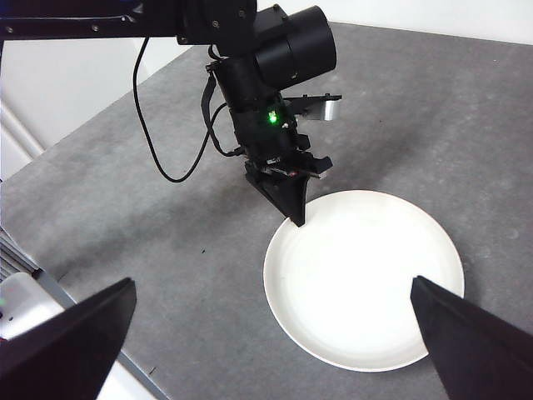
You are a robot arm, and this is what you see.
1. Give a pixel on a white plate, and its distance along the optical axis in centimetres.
(366, 279), 43.0 cm
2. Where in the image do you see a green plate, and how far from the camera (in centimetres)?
The camera can't see the green plate from here.
